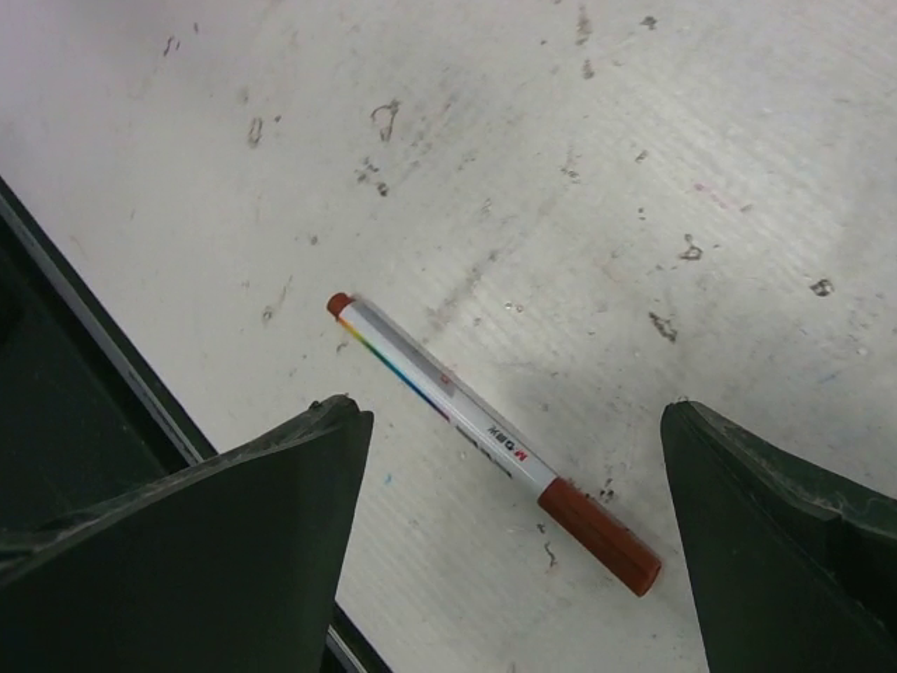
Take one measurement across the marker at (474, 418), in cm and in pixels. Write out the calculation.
True size ≈ 14.3 cm
Opposite edges: (337, 293), (654, 582)
Size in pixels = √((654 − 337)² + (582 − 293)²) = 429 px
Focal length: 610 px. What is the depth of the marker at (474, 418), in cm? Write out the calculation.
Depth = focal length × true size / size in pixels = 610 × 14.3 / 429 = 20.3 cm
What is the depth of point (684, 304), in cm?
18.0
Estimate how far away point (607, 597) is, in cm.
18.9
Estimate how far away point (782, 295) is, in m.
0.171
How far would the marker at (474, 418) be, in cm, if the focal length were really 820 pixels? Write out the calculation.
Depth = focal length × true size / size in pixels = 820 × 14.3 / 429 = 27.3 cm
